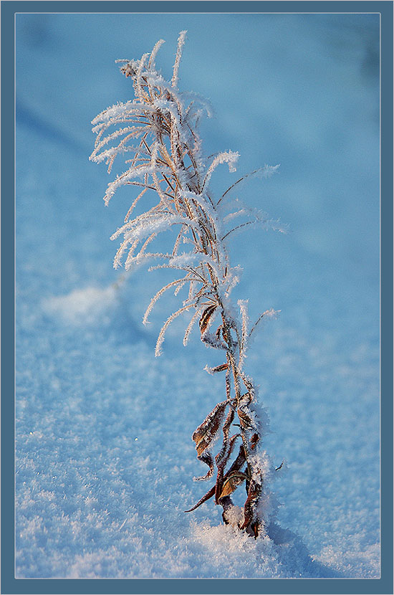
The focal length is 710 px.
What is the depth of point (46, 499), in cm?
53.1
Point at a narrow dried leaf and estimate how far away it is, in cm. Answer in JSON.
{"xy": [208, 428], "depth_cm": 47.2}
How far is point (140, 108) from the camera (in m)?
0.457
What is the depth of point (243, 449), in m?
0.472
